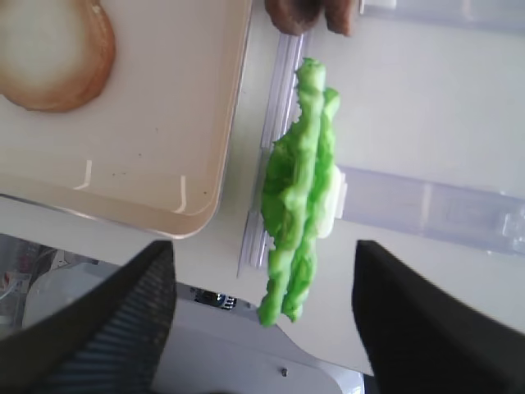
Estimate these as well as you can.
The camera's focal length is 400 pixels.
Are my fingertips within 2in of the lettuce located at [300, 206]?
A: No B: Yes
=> B
